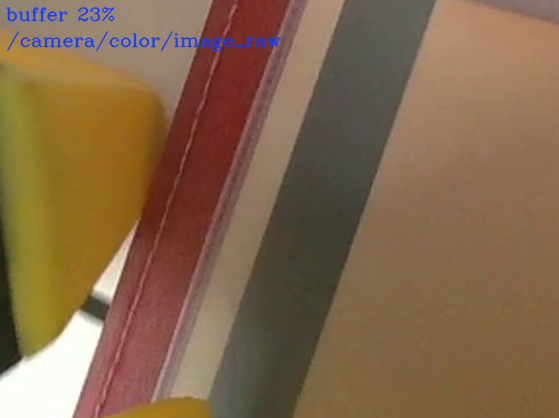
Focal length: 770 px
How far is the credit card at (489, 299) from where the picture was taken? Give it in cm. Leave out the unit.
9.7
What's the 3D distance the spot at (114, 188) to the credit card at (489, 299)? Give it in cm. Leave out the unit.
5.2
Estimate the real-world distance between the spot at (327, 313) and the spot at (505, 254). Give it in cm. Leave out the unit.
2.5
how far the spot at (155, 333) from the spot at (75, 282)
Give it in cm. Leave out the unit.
2.0
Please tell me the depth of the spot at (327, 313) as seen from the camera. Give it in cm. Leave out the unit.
10.4
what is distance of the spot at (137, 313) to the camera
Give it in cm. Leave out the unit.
11.8
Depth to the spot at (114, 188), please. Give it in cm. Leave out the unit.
10.8
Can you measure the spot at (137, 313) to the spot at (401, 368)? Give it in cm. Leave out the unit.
4.0
